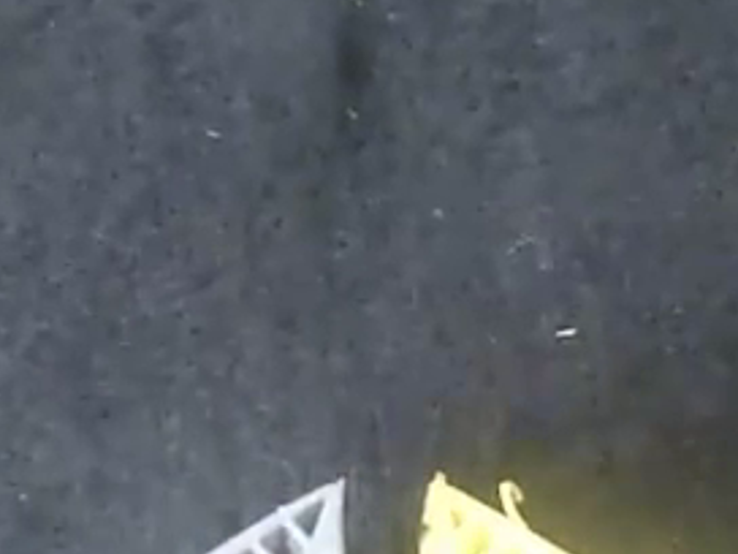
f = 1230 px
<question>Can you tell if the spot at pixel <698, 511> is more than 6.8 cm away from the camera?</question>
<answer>Yes.</answer>
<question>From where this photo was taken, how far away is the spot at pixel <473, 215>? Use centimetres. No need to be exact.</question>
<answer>~13 cm.</answer>
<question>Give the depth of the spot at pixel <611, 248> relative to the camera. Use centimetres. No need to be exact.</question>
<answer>~13 cm.</answer>
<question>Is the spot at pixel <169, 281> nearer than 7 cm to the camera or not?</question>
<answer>No.</answer>
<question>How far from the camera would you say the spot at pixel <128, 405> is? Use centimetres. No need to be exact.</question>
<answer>~14 cm.</answer>
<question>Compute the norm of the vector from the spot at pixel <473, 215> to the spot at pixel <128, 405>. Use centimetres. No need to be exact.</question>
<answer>~4 cm.</answer>
